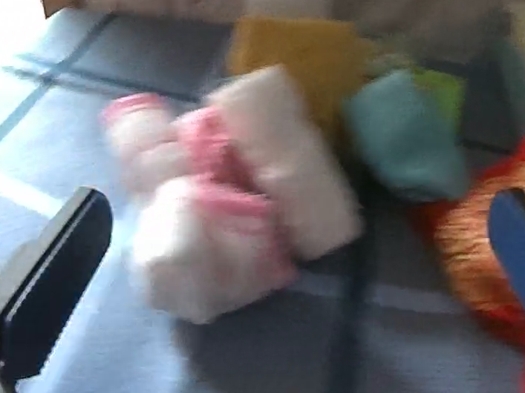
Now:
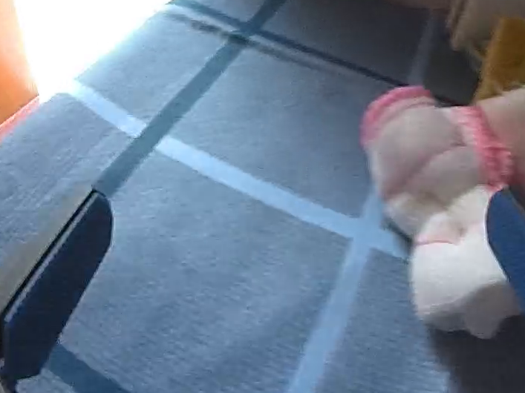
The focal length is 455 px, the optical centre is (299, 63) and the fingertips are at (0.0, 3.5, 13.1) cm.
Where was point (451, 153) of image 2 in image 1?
[159, 148]
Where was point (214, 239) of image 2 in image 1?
out of view
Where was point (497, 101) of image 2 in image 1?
[219, 95]
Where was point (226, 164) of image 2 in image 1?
[20, 183]
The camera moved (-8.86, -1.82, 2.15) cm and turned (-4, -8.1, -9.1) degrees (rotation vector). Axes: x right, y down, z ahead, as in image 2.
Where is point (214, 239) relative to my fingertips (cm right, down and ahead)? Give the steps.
Same point in image 1: out of view, so can't triangulate
Depth by eye ≈ 16.4 cm
Right of the camera ≈ -3.3 cm
Down from the camera ≈ 6.8 cm
From the fingertips = (right, down, depth) - fingertips = (-3.3, 6.8, 16.4) - (0.0, 3.5, 13.1) = (-3.3, 3.3, 3.3) cm
Between the fingers? no
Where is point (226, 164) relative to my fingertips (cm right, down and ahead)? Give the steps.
Same point in image 1: (20, 183)
Lens distortion: too large to triangulate
Depth by eye ≈ 19.5 cm
Right of the camera = (x - centre x) * depth / focal length = (226 - 299) * 19.5 / 455 = -3.1 cm
Down from the camera = (y - centre y) * depth / focal length = (164 - 63) * 19.5 / 455 = 4.3 cm
From the fingertips = (right, down, depth) - fingertips = (-3.1, 4.3, 19.5) - (0.0, 3.5, 13.1) = (-3.1, 0.8, 6.4) cm
Between the fingers? no
